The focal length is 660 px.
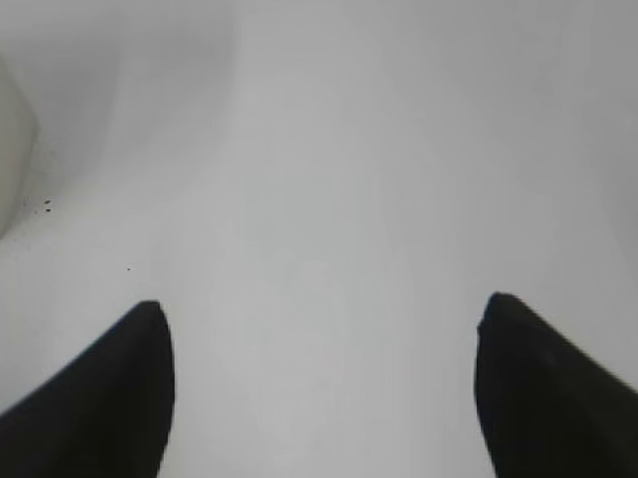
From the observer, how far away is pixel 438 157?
0.442 m

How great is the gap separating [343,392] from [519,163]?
0.199 m

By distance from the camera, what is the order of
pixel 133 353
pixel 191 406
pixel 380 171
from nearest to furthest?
pixel 133 353, pixel 191 406, pixel 380 171

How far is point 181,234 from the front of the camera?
1.342 feet

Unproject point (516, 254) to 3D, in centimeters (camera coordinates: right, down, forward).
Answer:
(12.0, 0.9, 39.9)

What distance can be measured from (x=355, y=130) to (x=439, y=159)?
0.203ft

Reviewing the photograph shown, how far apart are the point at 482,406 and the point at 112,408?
0.064 metres

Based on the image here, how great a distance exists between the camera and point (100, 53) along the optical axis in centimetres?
50.0

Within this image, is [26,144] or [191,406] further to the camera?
[26,144]

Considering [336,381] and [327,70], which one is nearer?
[336,381]

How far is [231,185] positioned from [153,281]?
0.266ft

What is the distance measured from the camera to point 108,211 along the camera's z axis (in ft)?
1.374

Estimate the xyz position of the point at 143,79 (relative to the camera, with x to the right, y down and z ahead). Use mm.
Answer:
(-129, -117, 483)

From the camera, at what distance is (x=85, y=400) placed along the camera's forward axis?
0.284 feet

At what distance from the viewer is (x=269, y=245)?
404 millimetres

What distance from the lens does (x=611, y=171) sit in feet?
1.426

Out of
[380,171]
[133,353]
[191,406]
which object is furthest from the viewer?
[380,171]

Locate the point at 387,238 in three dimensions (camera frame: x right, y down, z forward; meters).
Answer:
(0.042, 0.000, 0.406)

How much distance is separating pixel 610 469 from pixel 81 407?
6.2 cm

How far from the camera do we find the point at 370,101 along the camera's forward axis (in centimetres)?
47.1

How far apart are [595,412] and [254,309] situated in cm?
30.8

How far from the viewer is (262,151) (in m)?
0.445
